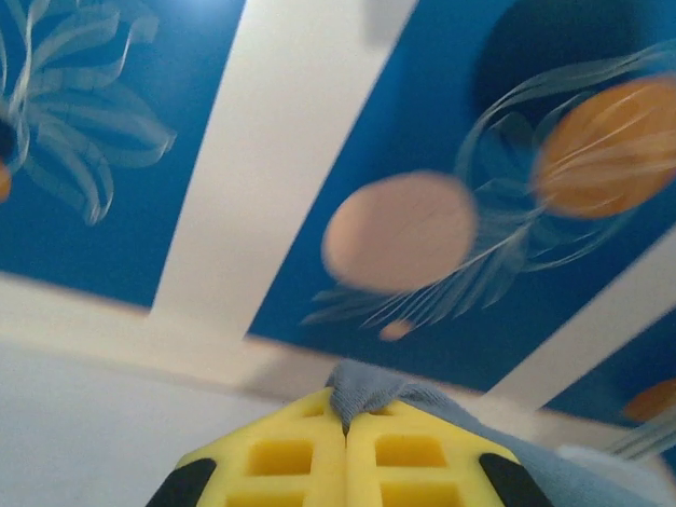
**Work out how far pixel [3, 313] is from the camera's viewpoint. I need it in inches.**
20.6

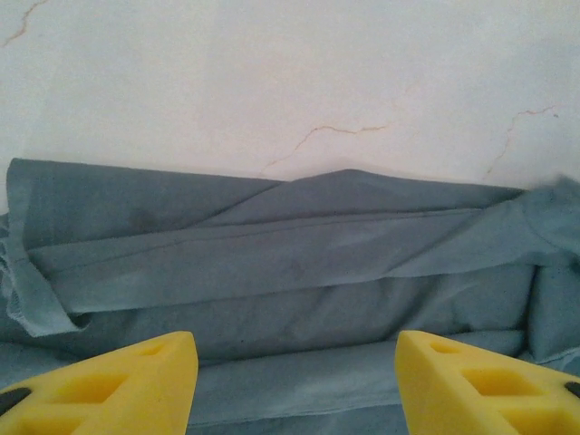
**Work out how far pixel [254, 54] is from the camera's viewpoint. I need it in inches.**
11.2

